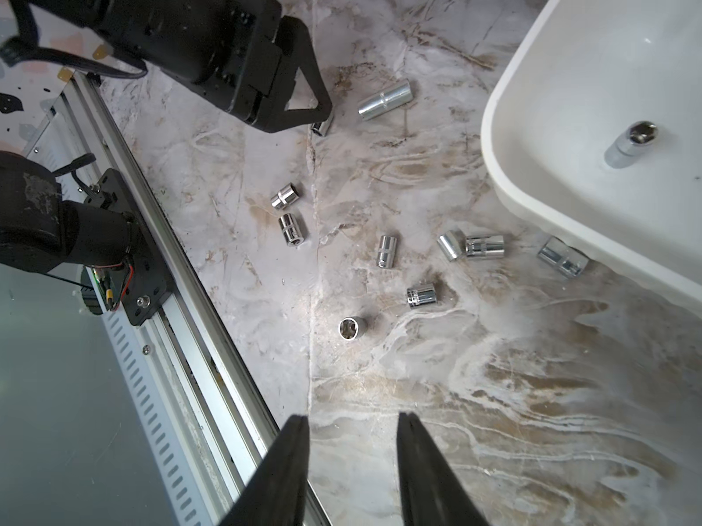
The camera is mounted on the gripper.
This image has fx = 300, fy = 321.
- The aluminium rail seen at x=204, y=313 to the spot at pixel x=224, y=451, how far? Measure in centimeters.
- 12.9 cm
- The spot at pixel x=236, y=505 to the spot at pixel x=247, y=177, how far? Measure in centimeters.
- 30.2 cm
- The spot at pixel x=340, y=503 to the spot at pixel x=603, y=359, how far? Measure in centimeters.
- 21.9 cm
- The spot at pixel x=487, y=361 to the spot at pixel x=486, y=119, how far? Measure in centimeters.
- 15.3 cm
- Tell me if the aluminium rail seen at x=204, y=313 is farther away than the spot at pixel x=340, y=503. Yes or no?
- yes
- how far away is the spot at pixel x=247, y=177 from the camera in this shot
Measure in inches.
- 12.5 in
